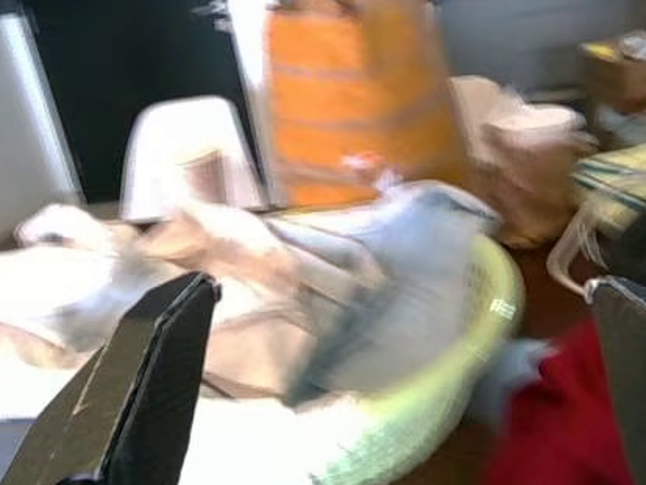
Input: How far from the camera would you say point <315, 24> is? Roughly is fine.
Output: ~49 cm
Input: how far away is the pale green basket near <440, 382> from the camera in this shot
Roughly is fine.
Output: ~33 cm
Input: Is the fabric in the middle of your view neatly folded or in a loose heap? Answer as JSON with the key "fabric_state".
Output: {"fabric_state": "loose heap"}
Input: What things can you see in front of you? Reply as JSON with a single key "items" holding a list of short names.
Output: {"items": ["pale green basket", "pile of cloth", "orange striped bag", "white plastic chair or stool", "tan bag", "red fabric"]}
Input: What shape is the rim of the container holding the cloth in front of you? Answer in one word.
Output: Curved
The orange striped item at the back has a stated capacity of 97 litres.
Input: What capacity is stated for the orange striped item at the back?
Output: Its stated capacity is 97 litres.
